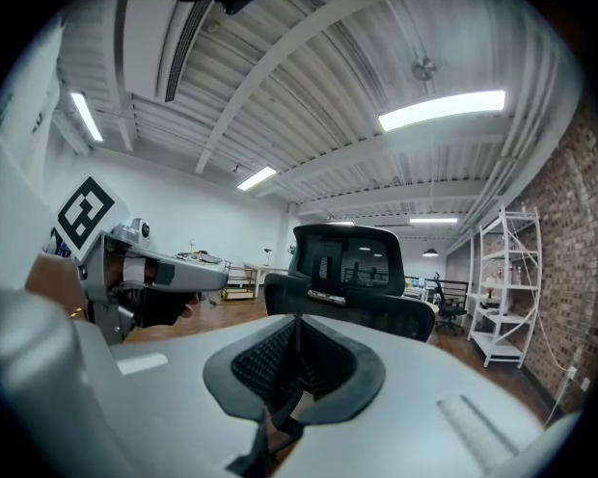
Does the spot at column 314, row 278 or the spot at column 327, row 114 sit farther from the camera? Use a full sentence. Out of the spot at column 314, row 278 and the spot at column 327, row 114, the one further from the camera is the spot at column 327, row 114.
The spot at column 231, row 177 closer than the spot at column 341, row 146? No.
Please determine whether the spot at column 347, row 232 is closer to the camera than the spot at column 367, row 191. Yes.
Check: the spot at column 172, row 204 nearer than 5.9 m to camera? Yes.
